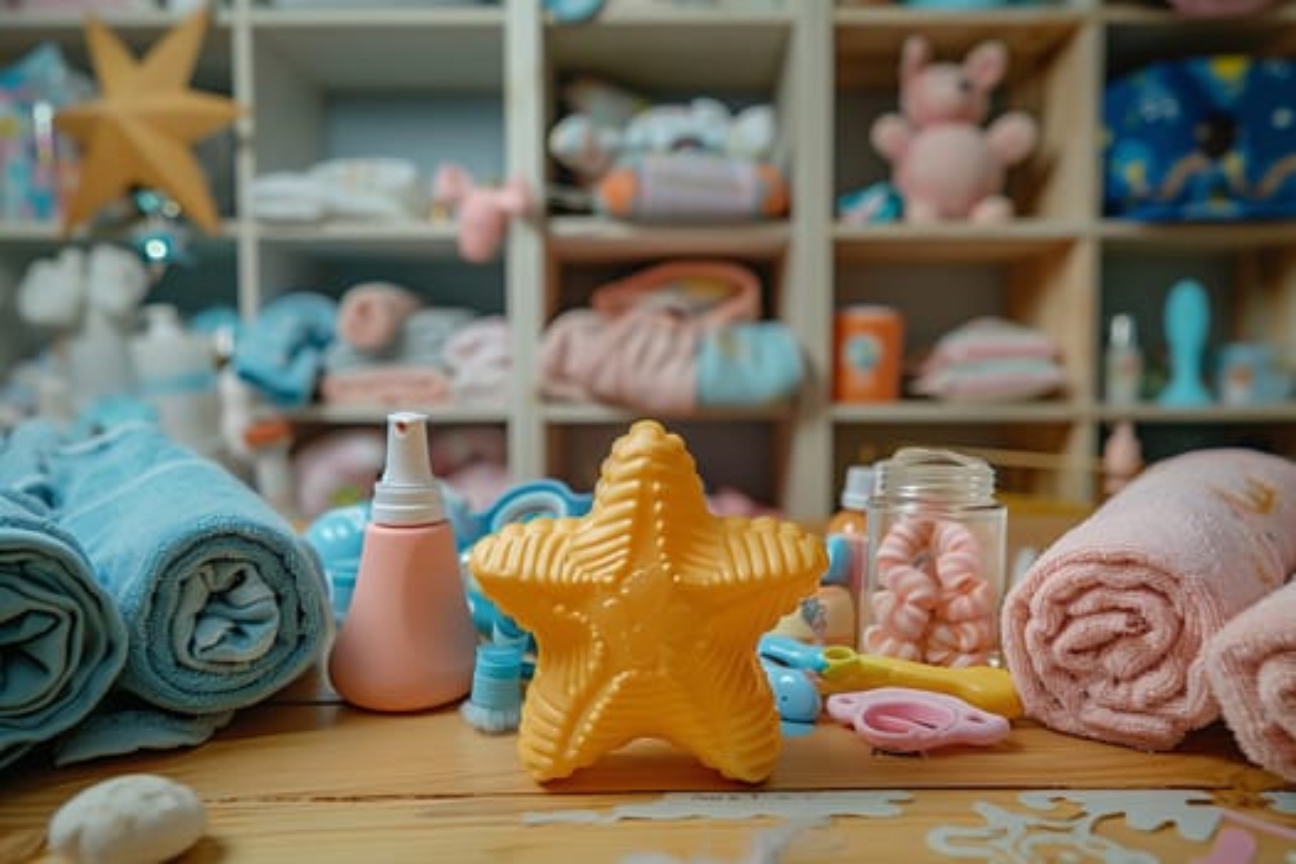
the yellow star toy at (650, 615) measured width (cm): 12.7
nearest to cam (the yellow star toy at (650, 615)|the folded pink cloth on shelf at (645, 334)): yellow star toy
the white paper cutout on table at (741, 805) or the folded pink cloth on shelf at (645, 334) larger: folded pink cloth on shelf
